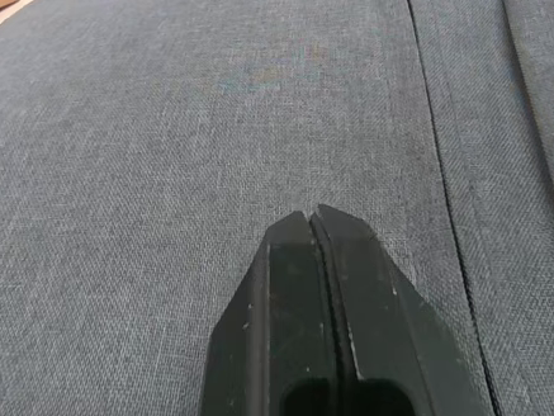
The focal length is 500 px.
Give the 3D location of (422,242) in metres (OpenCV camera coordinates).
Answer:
(0.027, 0.006, 0.094)

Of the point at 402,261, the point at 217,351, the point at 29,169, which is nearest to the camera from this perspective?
the point at 217,351

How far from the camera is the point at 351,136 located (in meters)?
0.12

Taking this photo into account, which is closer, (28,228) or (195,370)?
(195,370)

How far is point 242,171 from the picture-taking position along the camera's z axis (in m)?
0.11

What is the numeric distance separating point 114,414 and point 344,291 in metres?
0.04

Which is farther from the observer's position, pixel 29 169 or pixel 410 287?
pixel 29 169

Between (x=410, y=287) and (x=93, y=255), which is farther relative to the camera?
(x=93, y=255)

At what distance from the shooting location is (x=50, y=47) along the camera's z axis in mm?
173

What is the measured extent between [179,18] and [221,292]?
10.8 cm

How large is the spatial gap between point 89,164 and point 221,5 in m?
0.07

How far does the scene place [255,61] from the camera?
138 mm

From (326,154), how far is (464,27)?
5.7 centimetres

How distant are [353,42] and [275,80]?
0.085 feet

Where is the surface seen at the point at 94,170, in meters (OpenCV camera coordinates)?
(-0.045, -0.009, 0.122)

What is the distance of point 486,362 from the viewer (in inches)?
3.06

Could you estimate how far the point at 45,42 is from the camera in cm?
17.9

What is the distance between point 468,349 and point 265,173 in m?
0.06

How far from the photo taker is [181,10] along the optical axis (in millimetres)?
166

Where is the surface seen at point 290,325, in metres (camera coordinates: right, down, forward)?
(0.002, 0.015, 0.064)

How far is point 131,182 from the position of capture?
0.387 ft

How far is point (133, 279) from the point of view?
0.10 metres

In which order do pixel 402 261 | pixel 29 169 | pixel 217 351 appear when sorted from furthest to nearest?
pixel 29 169
pixel 402 261
pixel 217 351
